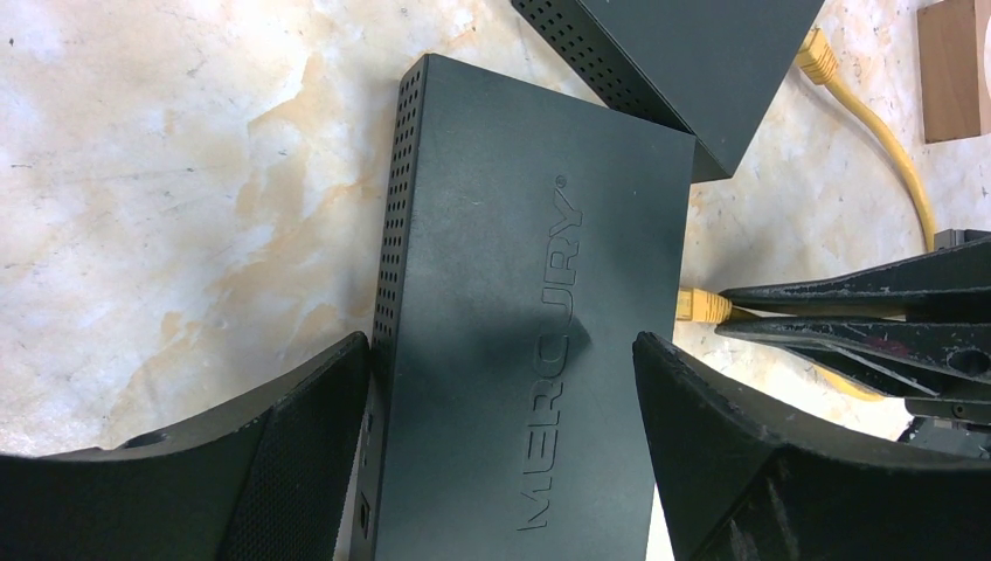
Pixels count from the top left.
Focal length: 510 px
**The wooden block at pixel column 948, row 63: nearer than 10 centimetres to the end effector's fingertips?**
no

